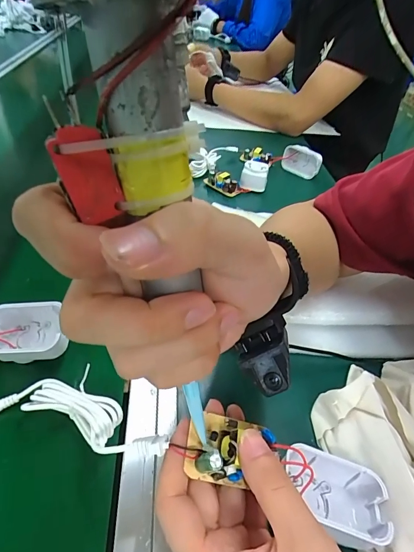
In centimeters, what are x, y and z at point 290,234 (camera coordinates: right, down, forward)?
(8.2, -4.1, 34.3)

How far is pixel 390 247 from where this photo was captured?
31.6 centimetres

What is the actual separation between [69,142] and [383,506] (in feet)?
0.908

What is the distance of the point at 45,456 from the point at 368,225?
0.318 meters

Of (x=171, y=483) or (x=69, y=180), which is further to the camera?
(x=171, y=483)

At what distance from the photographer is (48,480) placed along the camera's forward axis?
22.7 centimetres

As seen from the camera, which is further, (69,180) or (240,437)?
(240,437)

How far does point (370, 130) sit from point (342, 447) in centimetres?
90.0

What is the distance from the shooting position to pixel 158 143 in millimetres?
104

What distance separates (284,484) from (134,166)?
171 mm

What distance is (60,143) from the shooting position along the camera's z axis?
0.100 metres

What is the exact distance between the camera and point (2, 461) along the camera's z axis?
0.252 meters

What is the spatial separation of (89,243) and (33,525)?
0.671 feet

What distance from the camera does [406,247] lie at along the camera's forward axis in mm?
312

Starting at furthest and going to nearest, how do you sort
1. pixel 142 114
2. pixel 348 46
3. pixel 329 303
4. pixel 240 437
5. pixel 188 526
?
pixel 348 46, pixel 329 303, pixel 240 437, pixel 188 526, pixel 142 114

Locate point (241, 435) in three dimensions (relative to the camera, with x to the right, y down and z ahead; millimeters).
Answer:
(20, 92, 201)

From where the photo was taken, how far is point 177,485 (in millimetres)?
192

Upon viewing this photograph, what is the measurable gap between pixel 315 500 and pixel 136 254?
0.783ft

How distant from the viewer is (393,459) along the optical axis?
24.6cm

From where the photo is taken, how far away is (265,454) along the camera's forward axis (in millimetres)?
192

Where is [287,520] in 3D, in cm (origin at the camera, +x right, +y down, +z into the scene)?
(3.9, 12.1, 17.1)

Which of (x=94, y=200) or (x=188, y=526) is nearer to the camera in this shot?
(x=94, y=200)

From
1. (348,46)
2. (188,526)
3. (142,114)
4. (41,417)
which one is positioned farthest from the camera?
(348,46)
